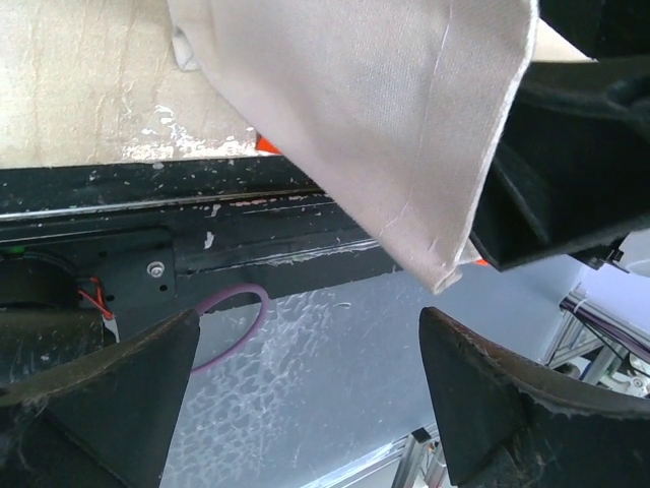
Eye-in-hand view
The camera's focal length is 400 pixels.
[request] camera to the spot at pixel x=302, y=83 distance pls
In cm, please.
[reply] 16.4 cm
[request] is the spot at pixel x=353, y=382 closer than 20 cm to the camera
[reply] no
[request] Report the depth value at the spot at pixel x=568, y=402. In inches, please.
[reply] 2.4 in
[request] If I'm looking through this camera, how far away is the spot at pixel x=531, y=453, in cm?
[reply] 6.7 cm
